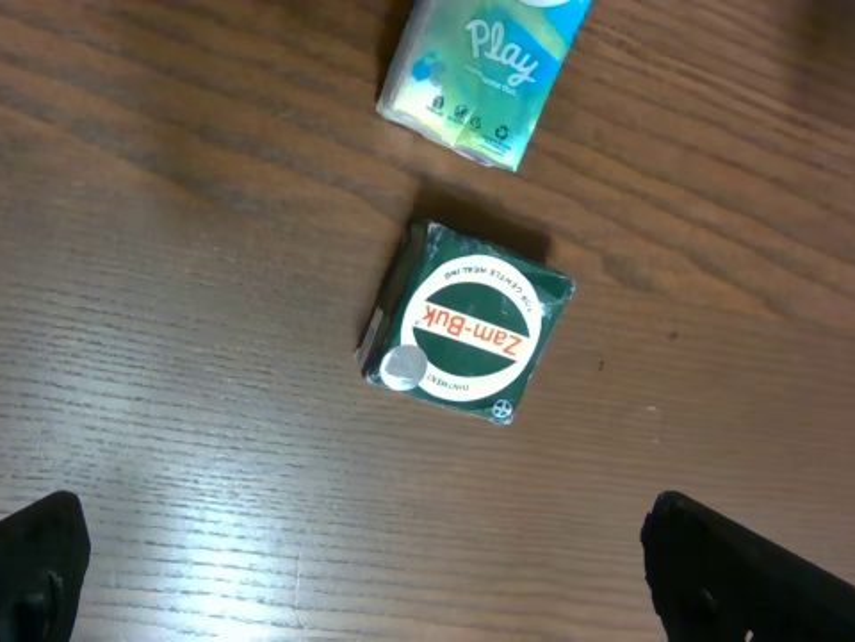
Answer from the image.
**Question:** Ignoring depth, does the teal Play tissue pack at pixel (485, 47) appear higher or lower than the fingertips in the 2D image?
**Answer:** higher

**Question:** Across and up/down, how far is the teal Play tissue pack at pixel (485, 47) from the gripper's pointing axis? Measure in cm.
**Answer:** right by 4.0 cm and up by 7.0 cm

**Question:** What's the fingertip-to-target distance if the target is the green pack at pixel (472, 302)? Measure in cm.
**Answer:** roughly 12.5 cm

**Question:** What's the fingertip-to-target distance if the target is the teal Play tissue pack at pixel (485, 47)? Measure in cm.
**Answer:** roughly 15.3 cm

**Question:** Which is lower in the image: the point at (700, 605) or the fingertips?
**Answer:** the point at (700, 605)

